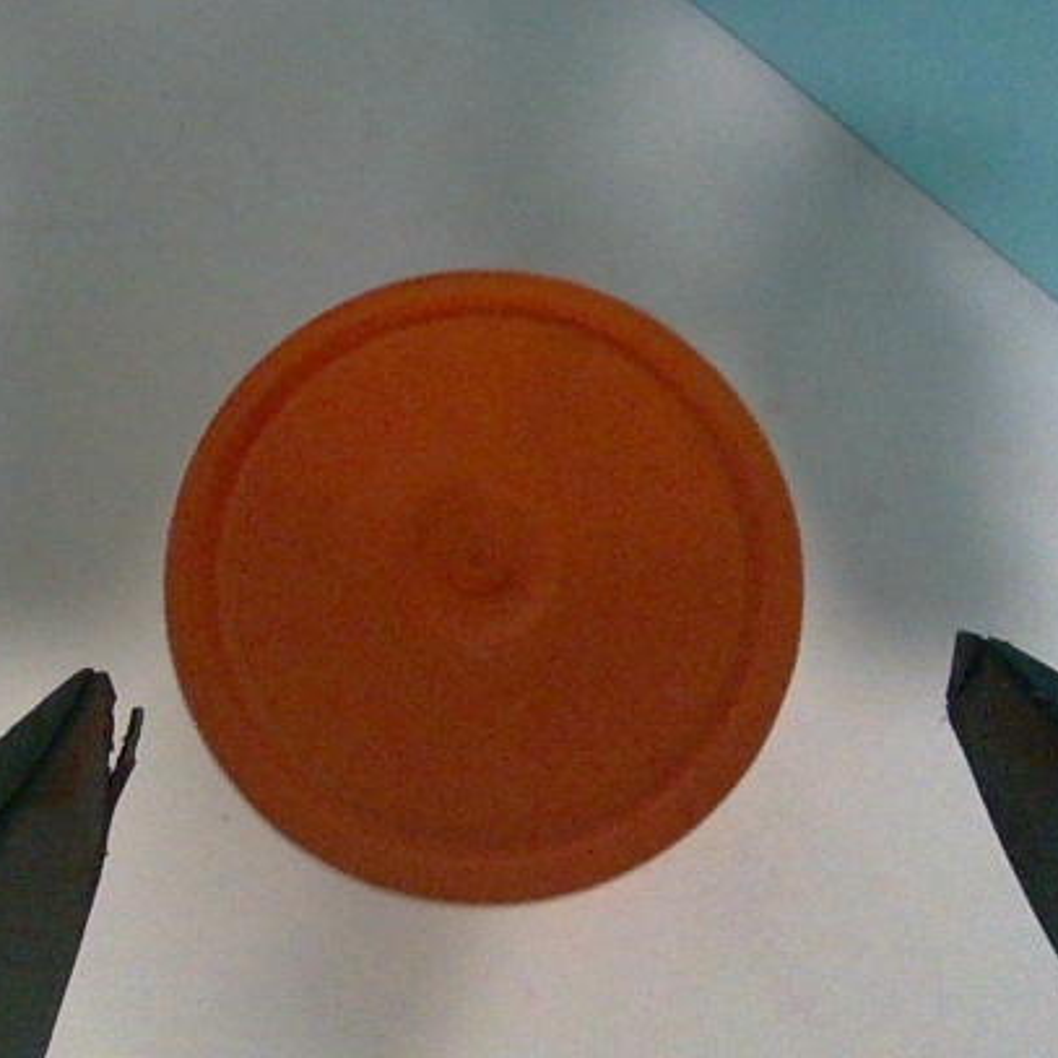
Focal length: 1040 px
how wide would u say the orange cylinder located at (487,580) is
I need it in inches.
1.8 inches

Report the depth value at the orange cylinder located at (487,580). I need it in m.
0.074 meters

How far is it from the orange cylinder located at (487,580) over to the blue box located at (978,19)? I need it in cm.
10.6 centimeters

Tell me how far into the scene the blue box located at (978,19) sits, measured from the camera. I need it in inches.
5.1 inches

